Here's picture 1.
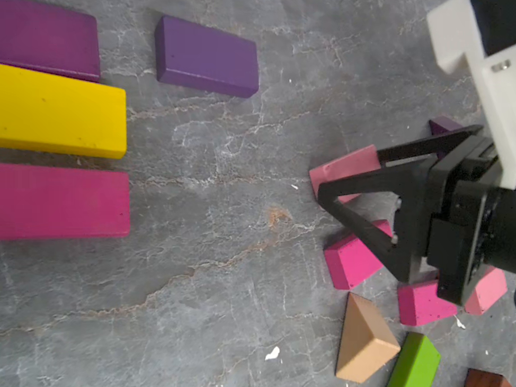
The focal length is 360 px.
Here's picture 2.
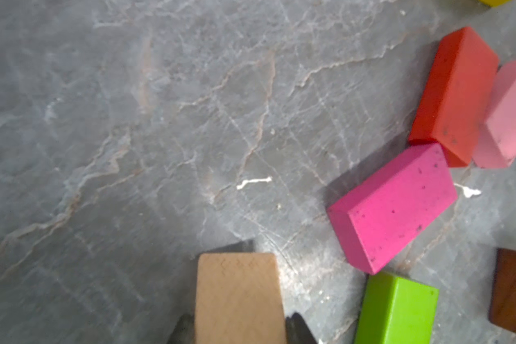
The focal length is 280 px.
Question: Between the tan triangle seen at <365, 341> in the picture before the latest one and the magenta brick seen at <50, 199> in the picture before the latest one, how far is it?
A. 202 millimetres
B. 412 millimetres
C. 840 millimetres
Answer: A

